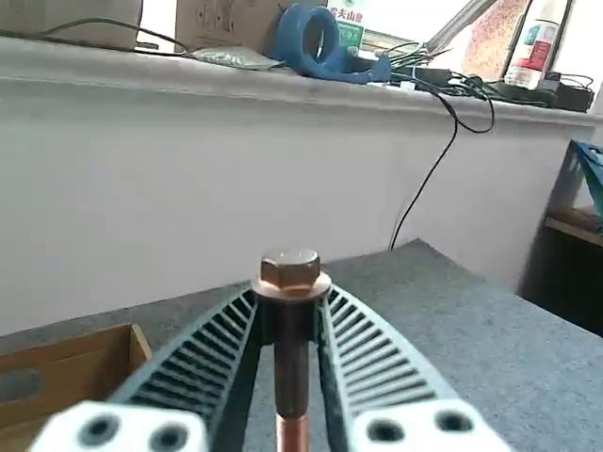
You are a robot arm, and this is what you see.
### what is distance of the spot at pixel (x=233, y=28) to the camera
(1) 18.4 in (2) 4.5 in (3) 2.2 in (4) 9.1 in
1

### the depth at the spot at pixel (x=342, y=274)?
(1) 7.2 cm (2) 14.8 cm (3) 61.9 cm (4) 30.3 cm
3

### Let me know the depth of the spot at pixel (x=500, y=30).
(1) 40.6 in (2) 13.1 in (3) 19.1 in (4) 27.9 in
1

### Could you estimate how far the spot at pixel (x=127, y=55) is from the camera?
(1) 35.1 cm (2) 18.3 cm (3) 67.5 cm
1

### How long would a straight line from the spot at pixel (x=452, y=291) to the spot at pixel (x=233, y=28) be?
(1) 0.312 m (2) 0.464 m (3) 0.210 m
2

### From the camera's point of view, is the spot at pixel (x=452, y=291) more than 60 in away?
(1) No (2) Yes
1

